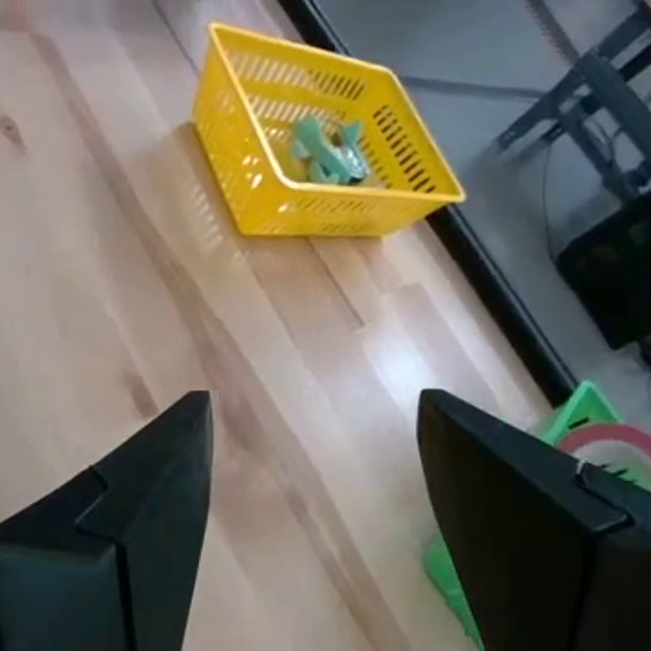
For the jaws to reach the yellow basket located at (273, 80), they need to travel 0 inches to the left, 3 inches up and 12 inches forward.
